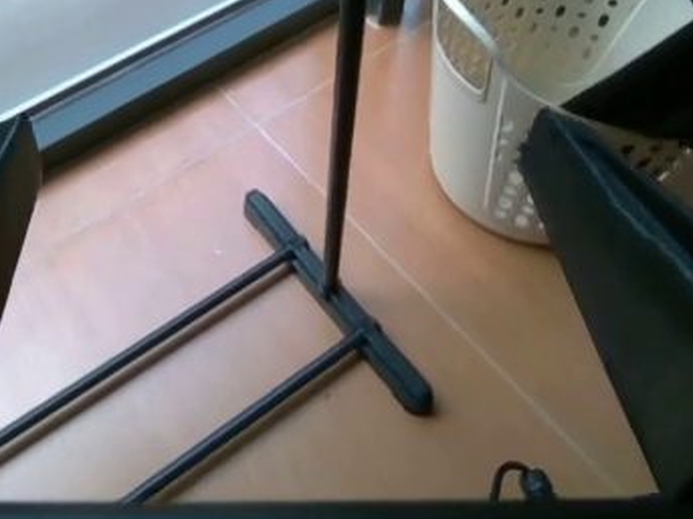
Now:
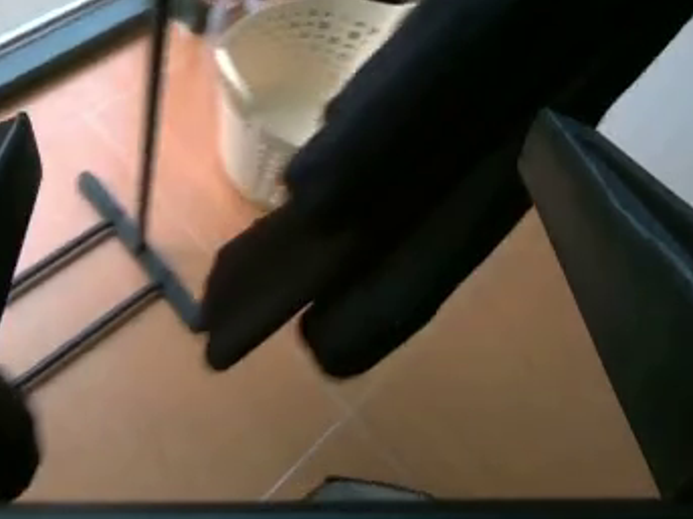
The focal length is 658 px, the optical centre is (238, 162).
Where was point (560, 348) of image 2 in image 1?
out of view
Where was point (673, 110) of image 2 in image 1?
out of view
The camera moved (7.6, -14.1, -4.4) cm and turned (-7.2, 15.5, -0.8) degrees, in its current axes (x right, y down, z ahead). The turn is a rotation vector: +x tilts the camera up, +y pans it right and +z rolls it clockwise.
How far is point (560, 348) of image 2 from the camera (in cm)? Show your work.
In image 1: out of view, so can't triangulate
Estimated depth ≈ 131.6 cm
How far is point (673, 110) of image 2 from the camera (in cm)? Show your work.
In image 1: out of view, so can't triangulate
Estimated depth ≈ 122.4 cm
